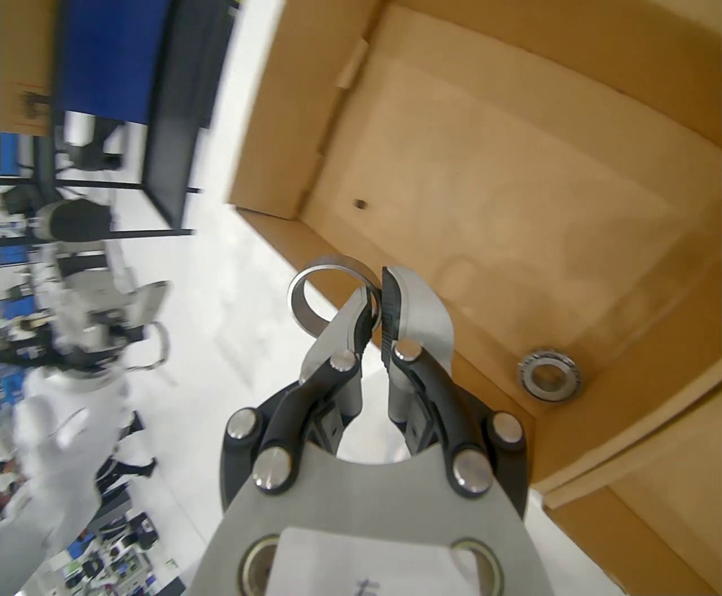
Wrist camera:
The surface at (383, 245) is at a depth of 9.5 in.
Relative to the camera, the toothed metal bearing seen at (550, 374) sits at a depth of 7.4 in.
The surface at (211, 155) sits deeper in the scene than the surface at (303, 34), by 6.6 in.
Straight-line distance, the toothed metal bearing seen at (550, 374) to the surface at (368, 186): 8.5 in.
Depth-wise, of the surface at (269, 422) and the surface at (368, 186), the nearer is the surface at (269, 422).
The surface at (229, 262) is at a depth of 14.6 in.
